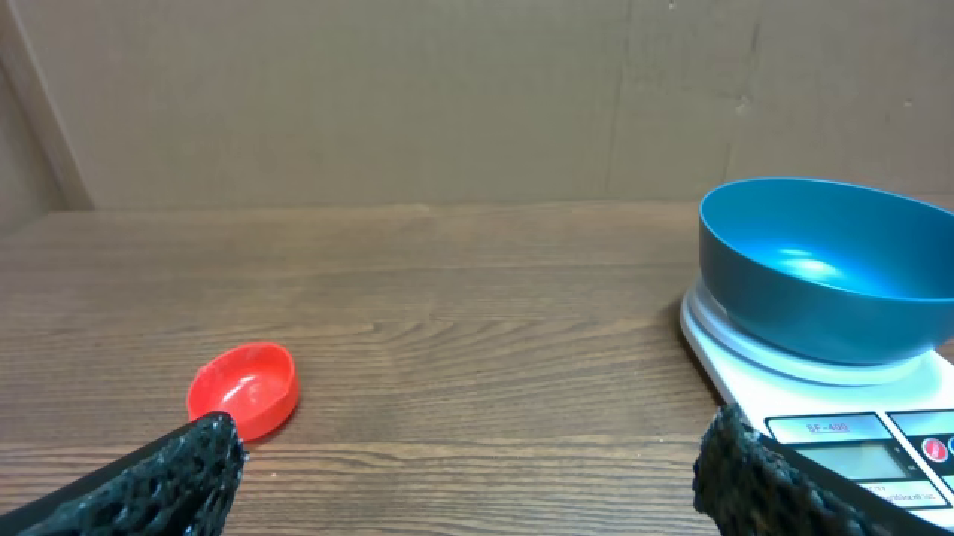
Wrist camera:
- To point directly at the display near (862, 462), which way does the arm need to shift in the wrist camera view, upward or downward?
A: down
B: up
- A
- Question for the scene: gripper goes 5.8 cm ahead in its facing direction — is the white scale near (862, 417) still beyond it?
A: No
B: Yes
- B
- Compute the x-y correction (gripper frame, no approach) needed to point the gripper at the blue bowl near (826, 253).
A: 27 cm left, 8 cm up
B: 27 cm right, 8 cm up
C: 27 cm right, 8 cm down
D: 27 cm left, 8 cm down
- C
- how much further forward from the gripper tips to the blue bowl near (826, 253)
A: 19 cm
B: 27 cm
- B
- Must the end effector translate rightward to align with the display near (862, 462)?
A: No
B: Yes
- B
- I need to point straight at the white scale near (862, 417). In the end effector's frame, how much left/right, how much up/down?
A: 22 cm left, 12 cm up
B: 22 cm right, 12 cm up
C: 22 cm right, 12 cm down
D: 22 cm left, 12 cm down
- C
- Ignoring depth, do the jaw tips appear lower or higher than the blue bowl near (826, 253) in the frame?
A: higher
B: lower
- B
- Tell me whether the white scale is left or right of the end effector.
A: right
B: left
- A
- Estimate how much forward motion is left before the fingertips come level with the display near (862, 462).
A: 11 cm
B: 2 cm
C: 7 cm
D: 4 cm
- A
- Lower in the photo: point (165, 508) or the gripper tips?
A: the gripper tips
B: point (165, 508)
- B
